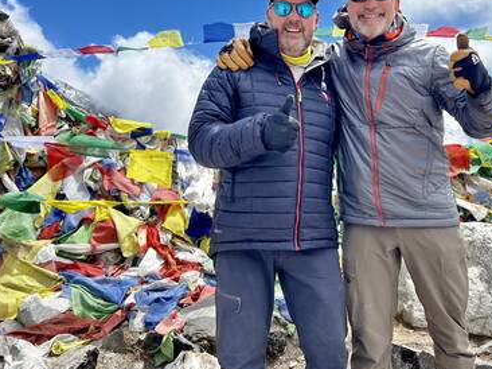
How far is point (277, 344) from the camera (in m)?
4.693
